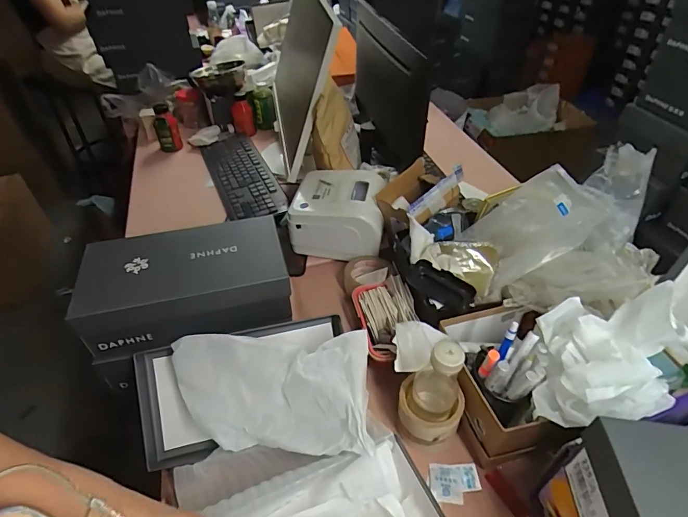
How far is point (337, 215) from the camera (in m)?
0.839
